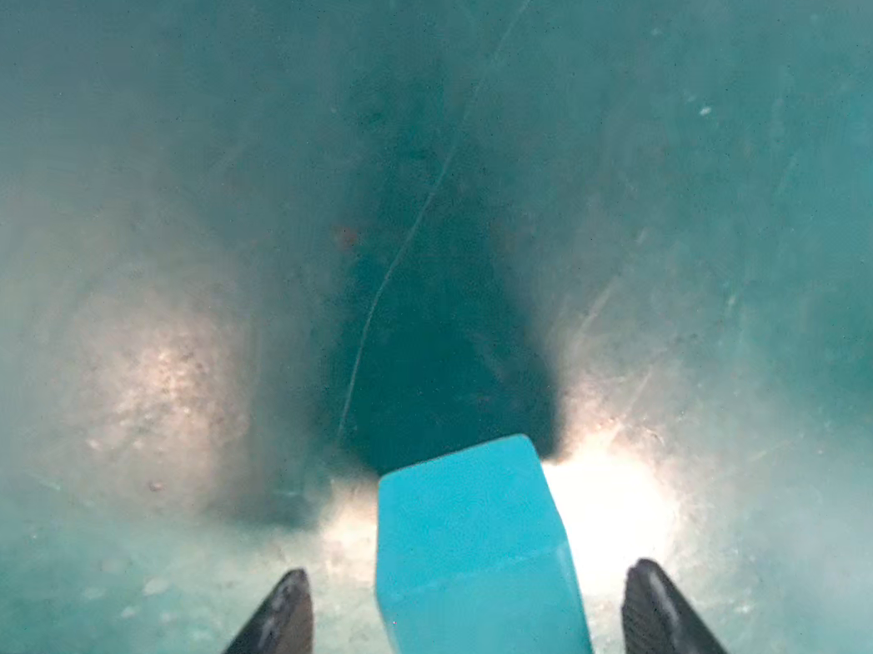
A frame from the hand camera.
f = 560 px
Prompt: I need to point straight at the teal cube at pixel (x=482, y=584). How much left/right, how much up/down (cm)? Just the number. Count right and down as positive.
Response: (+0.3, -1.4)

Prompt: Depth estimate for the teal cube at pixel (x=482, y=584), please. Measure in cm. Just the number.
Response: 8.1

